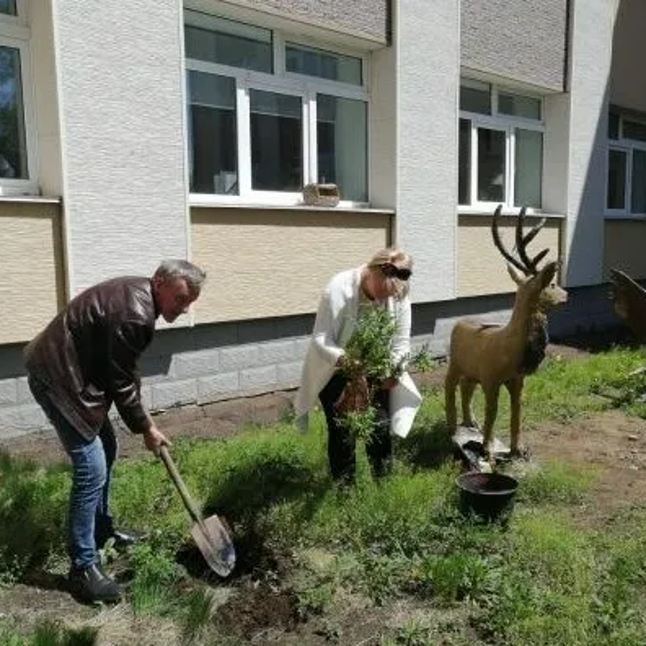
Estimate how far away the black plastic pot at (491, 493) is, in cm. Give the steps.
Endpoints: (457, 485), (518, 485)
Actual size ≈ 34.2 cm
Size in the image = 518 − 457 = 61 px
Focal length ≈ 690 px
Depth = focal length × actual size / size in the image = 690 × 34.2 / 61 = 386.9 cm
